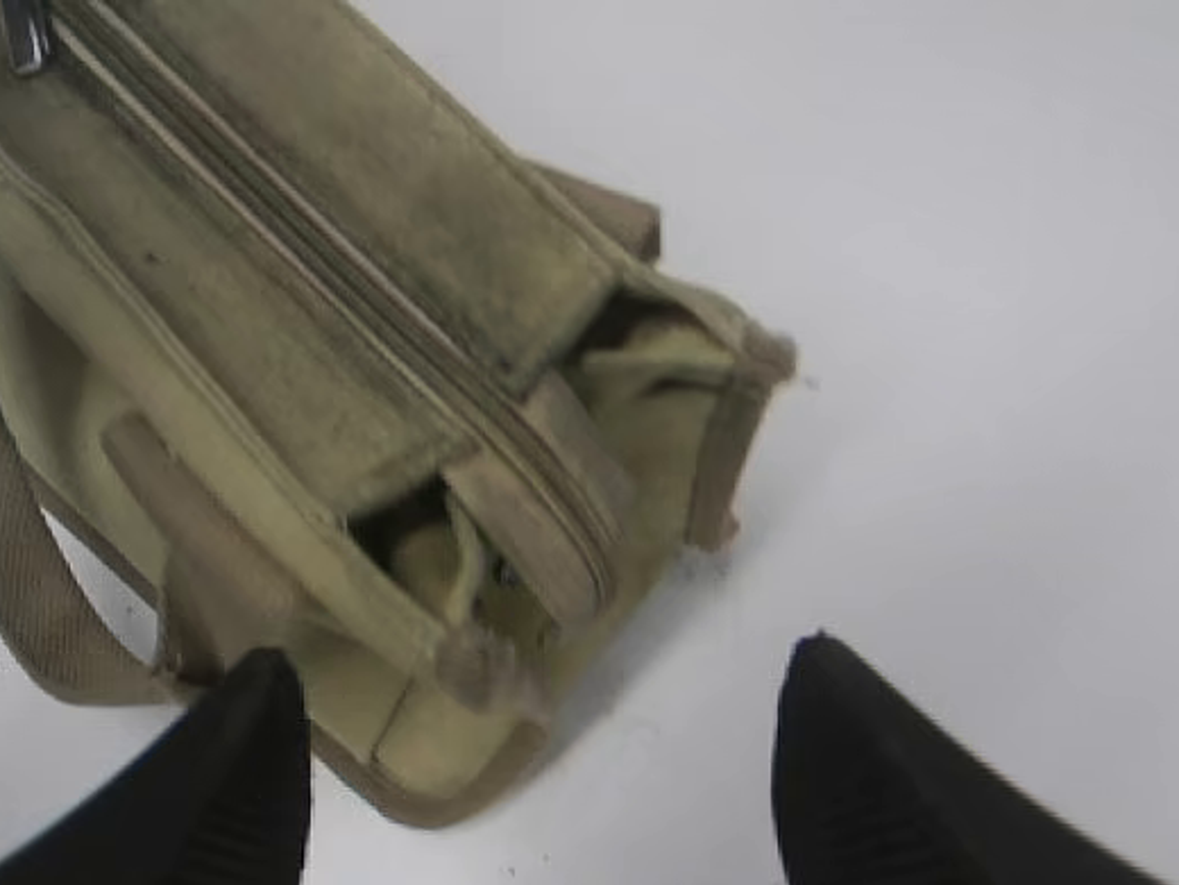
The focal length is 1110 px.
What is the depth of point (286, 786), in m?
0.111
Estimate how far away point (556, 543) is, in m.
0.219
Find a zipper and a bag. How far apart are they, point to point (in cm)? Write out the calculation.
Zipper: pixel (134, 62), depth ~ 23.2 cm
Bag: pixel (205, 289), depth ~ 21.1 cm
Offset across the image ~ 5.5 cm
Depth offset = 23.2 - 21.1 = 2.1 cm
Straight-line distance = sqrt(offset across the image**2 + depth offset**2) = sqrt(5.5**2 + 2.1**2) = 5.9 cm
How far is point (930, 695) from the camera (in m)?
0.358
